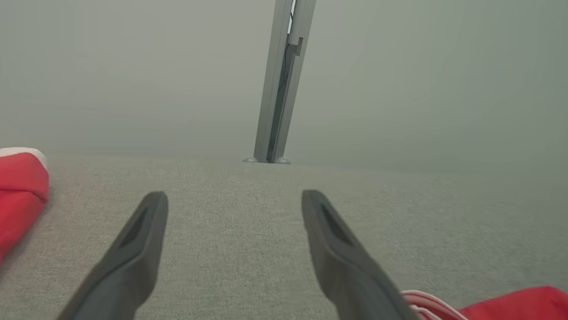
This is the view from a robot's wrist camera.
point <319, 163> depth from viewpoint (cm): 79.6
distance from camera to point <240, 10> (cm): 61.6
sensor-to-point <396, 176> distance (cm): 48.4
range to point <427, 194> (cm): 43.5
closer to viewer point <264, 122> vs point <48, 291>: point <48, 291>
Euclidean distance point <181, 219> to point <396, 176> (cm): 31.0
depth reading for point <181, 219> (cm): 29.5
